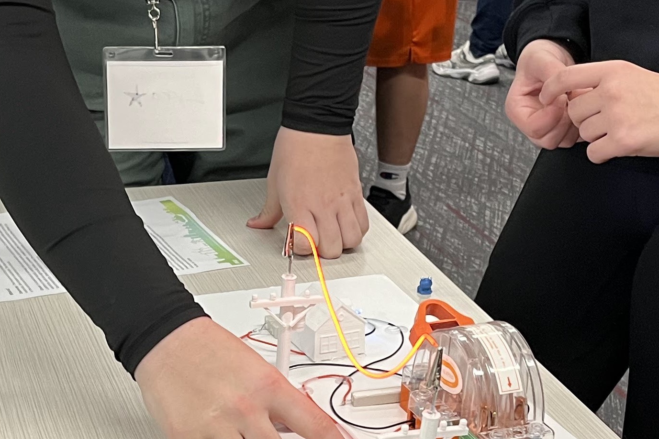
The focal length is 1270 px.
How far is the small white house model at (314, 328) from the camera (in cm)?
109.3
